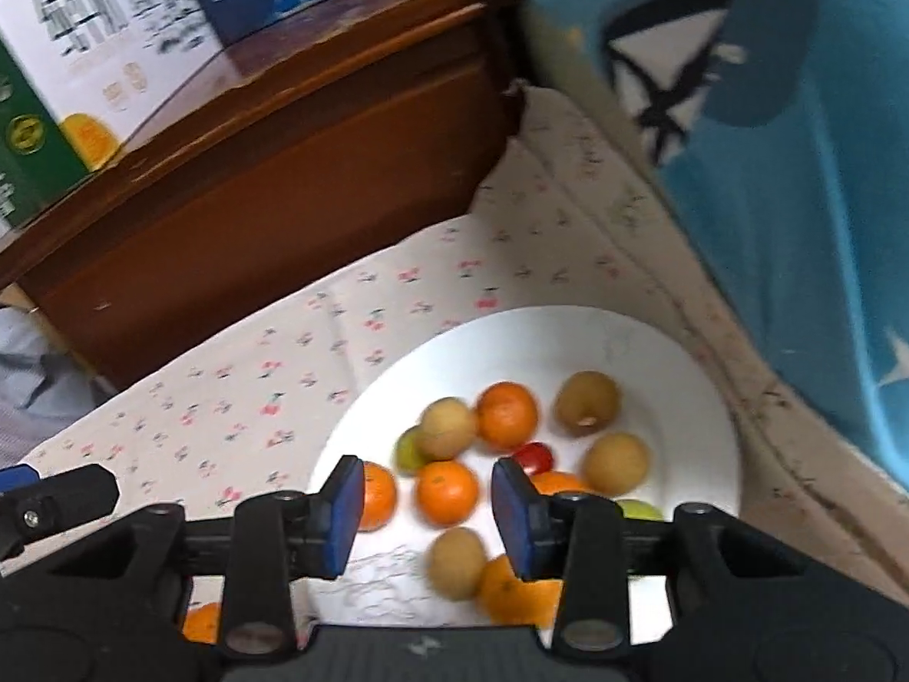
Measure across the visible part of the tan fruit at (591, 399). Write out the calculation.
True size ≈ 3.1 cm
Edge pixels: (563, 428), (612, 378)
Size in pixels = sqrt((612 - 563)^2 + (428 - 378)^2) = 70 px
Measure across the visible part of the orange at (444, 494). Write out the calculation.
True size ≈ 2.7 cm
Edge pixels: (415, 494), (478, 494)
Size in pixels = 478 - 415 = 63 px
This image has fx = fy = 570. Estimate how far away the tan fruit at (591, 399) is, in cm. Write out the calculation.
Distance = focal length * true size / size in pixels = 570 * 3.1 / 70 = 25.2 cm
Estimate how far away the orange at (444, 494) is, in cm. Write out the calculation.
Distance = focal length * true size / size in pixels = 570 * 2.7 / 63 = 24.4 cm
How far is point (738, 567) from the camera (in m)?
0.072
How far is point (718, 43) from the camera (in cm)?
11.4
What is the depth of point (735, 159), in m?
0.132
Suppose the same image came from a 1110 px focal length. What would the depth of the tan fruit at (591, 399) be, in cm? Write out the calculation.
Distance = focal length * true size / size in pixels = 1110 * 3.1 / 70 = 49.2 cm
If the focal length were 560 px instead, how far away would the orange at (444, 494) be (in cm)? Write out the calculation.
Distance = focal length * true size / size in pixels = 560 * 2.7 / 63 = 24.0 cm
